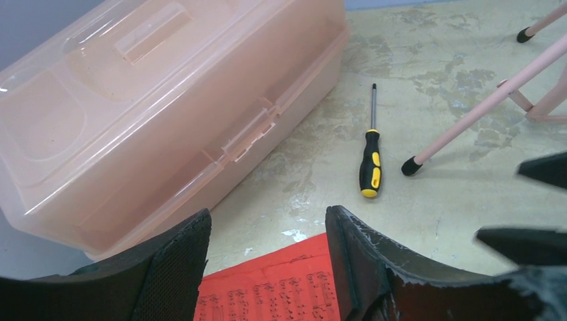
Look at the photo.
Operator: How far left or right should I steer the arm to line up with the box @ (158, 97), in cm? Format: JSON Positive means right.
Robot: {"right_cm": -10.8}
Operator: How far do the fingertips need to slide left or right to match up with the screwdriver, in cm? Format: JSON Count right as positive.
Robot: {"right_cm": 12.0}
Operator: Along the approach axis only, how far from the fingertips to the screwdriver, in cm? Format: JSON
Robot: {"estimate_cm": 17.3}
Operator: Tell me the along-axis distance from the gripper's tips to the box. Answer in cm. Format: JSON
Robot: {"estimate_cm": 13.6}
